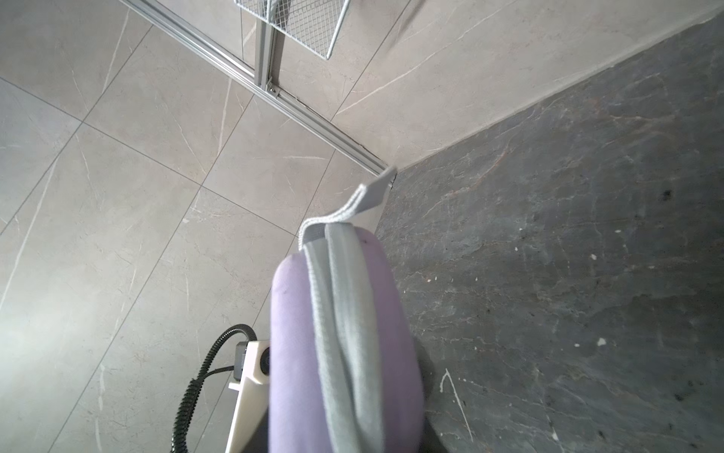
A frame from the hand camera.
Prompt: Could you check if pixel (174, 365) is closer to the camera than 100 centimetres?
Response: yes

Prompt: Estimate the camera's range to pixel (236, 77). A rough figure will do.
Response: about 65 centimetres

Prompt: I want to know how far pixel (441, 218) is from pixel (413, 221). A rough figure will do.
Response: about 9 centimetres

Prompt: What's the as-the-crow-flies distance from pixel (174, 365) to pixel (236, 77)? A rough figure will do.
Response: about 66 centimetres

